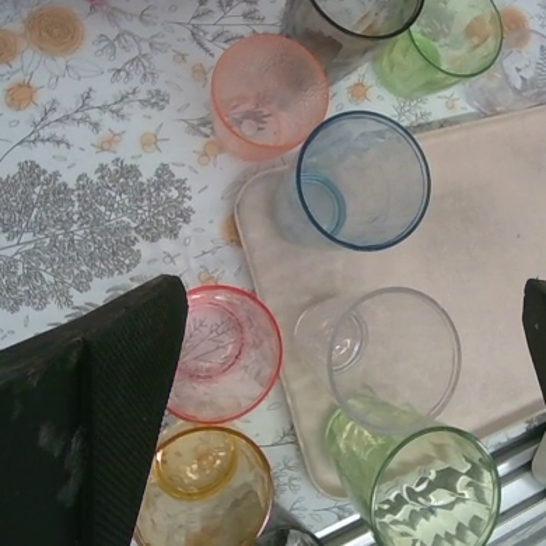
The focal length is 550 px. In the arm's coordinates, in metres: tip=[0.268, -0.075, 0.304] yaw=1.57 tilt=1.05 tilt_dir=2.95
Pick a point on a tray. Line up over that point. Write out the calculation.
Tray: at (528, 203)
Going straight down, the gripper lands at: (251, 295)
Gap right in the picture ≈ 0.271 m
Gap up in the picture ≈ 0.089 m
Picture right, in the arm's axes = (cos(yaw), sin(yaw)) = (cos(1.57), sin(1.57)) = (0.001, 1.000)
Picture up, in the arm's axes = (-sin(yaw), cos(yaw)) = (-1.000, 0.001)
Move = gap right × picture right + gap up × picture up = 0.271 × (0.001, 1.000) + 0.089 × (-1.000, 0.001) = (-0.089, 0.271) m
Target = tip + move = (0.268, -0.075) + (-0.089, 0.271) = (0.179, 0.196) m
Distance to move = √((-0.089)² + 0.271²) = 0.285 m
Lined up before the move (within 0.02 m)? 0.285 ≥ 0.02, so no
